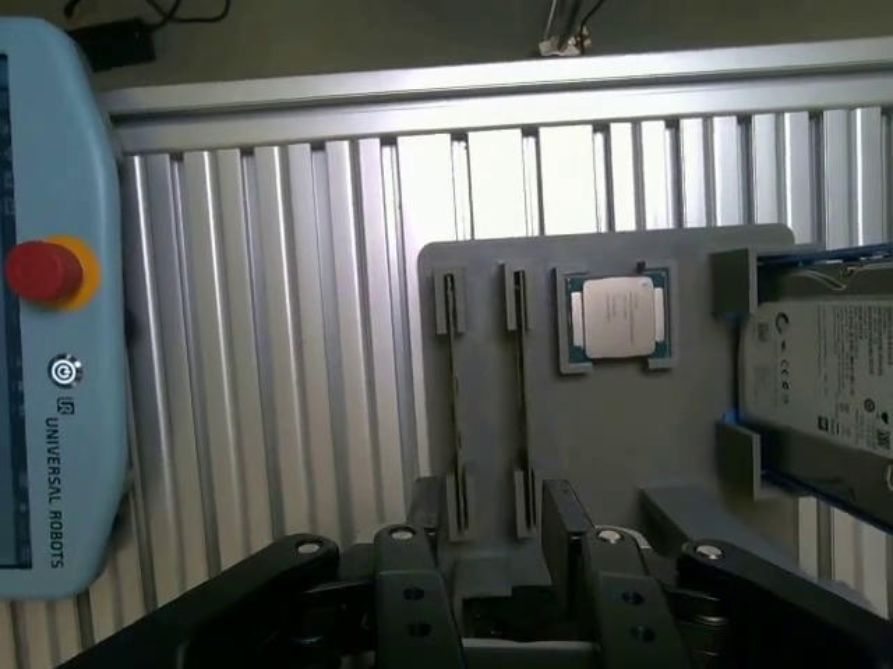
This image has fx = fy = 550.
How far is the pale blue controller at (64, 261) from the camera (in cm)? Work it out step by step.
Actual size ~ 28.6 cm
Endpoints: (64, 34), (64, 597)
Size in pixels = 597 - 34 = 563 px
Depth = focal length * actual size / size in pixels = 550 * 28.6 / 563 = 27.9 cm
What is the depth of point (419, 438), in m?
0.31
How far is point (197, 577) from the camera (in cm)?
31.9
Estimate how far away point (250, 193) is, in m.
0.31
